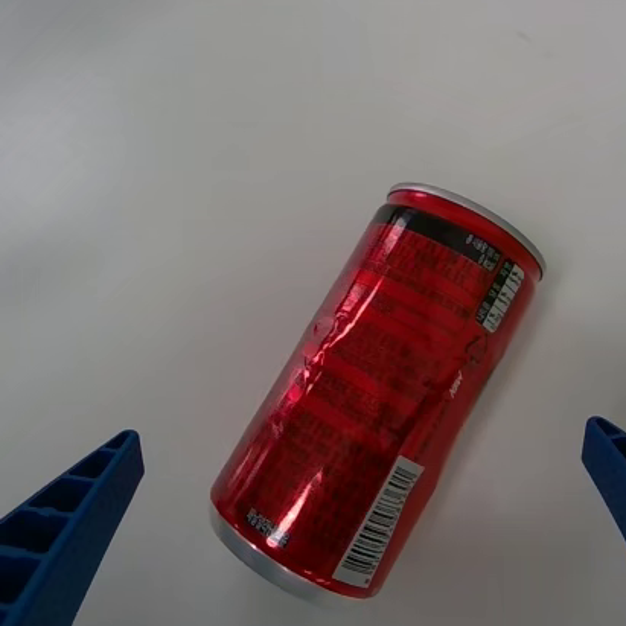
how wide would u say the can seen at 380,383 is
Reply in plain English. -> Edge to edge, the can seen at 380,383 spans 1.9 inches.
